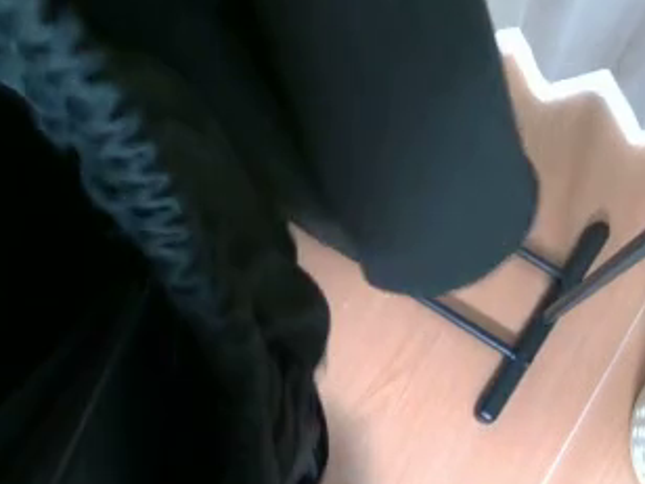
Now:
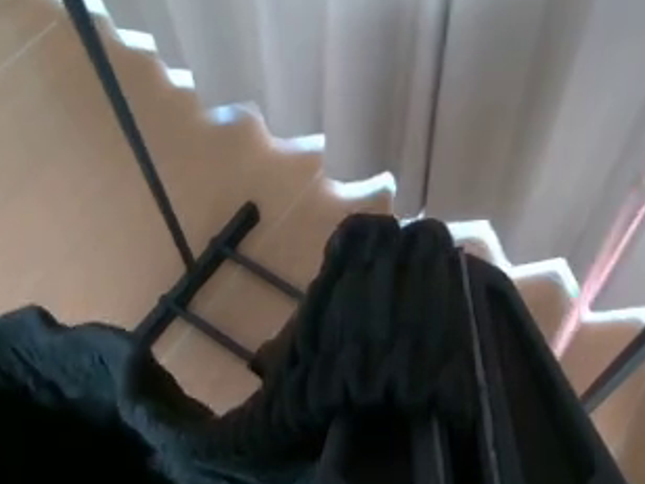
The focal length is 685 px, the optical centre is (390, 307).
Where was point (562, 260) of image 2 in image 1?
[609, 67]
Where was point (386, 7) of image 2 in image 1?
out of view
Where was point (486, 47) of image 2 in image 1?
out of view
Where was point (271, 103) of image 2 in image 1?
out of view
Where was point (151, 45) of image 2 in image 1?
out of view
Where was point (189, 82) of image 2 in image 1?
out of view
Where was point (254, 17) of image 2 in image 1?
out of view
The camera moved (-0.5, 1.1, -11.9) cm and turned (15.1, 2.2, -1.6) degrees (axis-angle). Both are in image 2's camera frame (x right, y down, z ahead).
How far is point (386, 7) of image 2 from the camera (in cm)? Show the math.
Same point in image 1: out of view, so can't triangulate
Depth ≈ 107.5 cm
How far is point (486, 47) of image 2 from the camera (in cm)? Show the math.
Same point in image 1: out of view, so can't triangulate
Depth ≈ 99.5 cm
